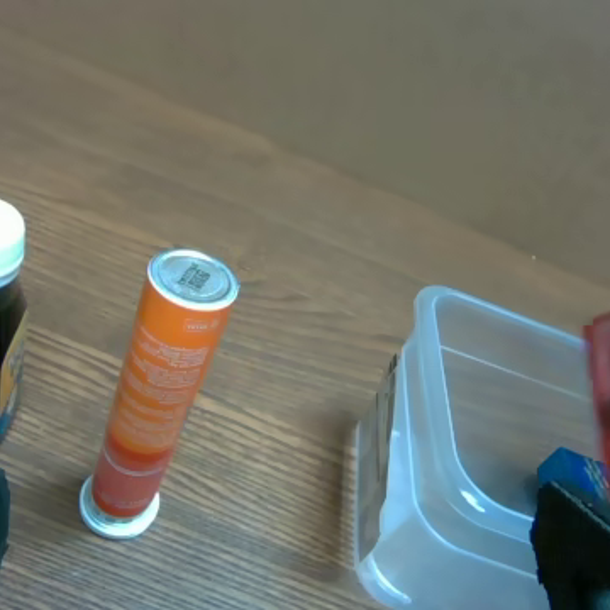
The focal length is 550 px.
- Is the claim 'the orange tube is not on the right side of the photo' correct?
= yes
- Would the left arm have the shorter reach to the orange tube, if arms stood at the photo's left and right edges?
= yes
